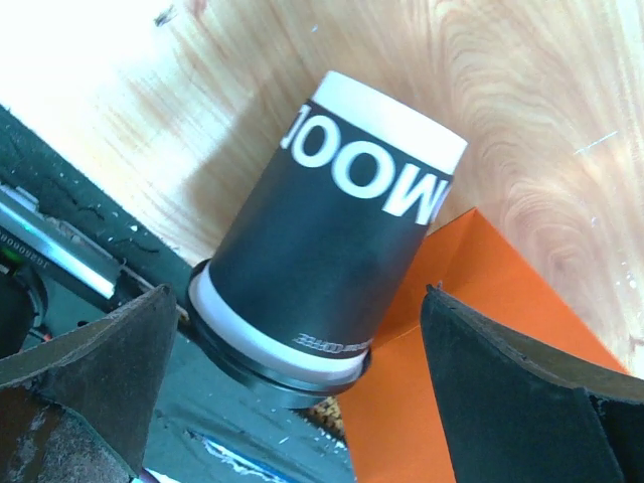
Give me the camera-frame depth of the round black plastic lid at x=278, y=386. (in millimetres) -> approximately 155 mm
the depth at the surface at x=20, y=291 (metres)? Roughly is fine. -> approximately 0.20 m
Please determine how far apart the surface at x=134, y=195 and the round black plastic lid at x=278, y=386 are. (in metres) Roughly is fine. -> approximately 0.11 m
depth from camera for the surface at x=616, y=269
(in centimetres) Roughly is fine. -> approximately 30 cm
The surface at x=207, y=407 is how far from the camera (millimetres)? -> approximately 300 mm
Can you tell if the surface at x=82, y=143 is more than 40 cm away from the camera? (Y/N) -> N
